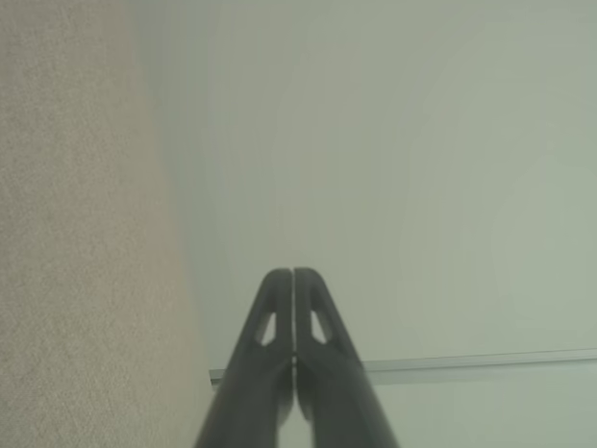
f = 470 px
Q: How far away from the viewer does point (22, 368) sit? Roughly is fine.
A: Around 0.21 meters.
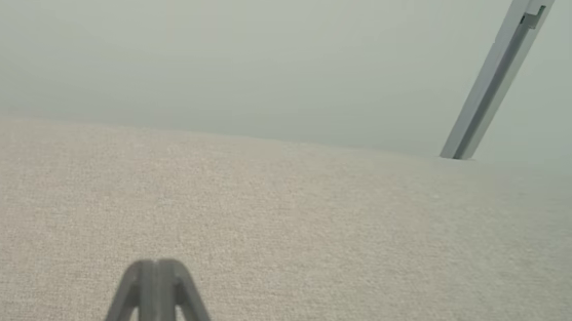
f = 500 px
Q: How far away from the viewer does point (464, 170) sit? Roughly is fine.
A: Around 0.59 meters.
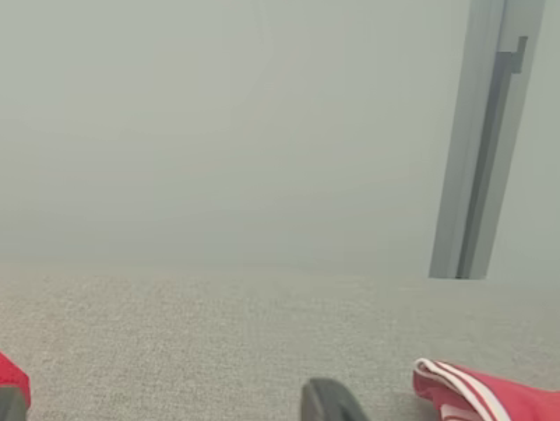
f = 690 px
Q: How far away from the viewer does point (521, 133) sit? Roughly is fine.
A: Around 0.82 meters.
